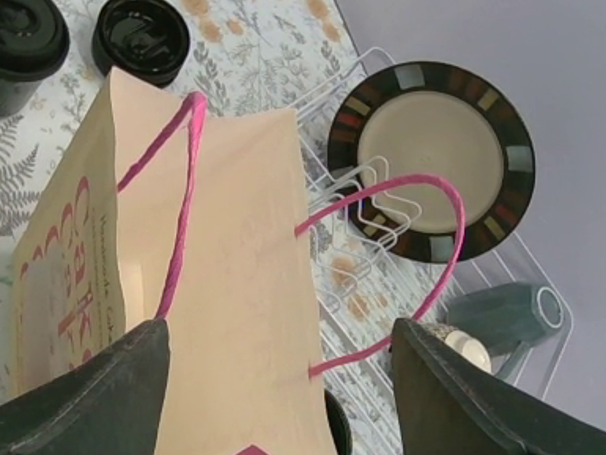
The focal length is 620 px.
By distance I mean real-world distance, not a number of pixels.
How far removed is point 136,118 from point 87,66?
0.356 meters

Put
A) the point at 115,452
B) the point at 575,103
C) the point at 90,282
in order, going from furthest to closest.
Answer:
the point at 575,103, the point at 90,282, the point at 115,452

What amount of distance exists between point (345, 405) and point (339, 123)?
30.2 cm

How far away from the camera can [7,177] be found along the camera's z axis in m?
0.515

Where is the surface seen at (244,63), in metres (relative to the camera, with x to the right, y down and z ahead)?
(-0.069, -0.192, 0.734)

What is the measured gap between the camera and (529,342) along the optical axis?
2.263ft

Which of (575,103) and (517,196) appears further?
(575,103)

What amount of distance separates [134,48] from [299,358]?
16.16 inches

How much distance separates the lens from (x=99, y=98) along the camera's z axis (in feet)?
0.993

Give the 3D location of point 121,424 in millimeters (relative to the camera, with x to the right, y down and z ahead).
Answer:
(-31, 34, 105)

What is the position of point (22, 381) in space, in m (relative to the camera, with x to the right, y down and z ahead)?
(-0.191, 0.105, 0.410)

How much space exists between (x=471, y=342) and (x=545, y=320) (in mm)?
87

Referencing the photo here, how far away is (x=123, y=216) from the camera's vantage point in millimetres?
267

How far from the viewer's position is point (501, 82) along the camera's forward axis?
0.764 m

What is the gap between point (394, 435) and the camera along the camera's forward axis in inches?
25.89

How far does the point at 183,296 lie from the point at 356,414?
40.1cm

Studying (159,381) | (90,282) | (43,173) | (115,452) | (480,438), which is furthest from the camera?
(43,173)

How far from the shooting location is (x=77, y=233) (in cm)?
32.2

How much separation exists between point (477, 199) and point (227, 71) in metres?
0.313

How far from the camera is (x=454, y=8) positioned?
0.794m

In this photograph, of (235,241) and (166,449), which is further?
(235,241)

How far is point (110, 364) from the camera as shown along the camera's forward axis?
0.108 m

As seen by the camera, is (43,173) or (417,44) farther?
(417,44)
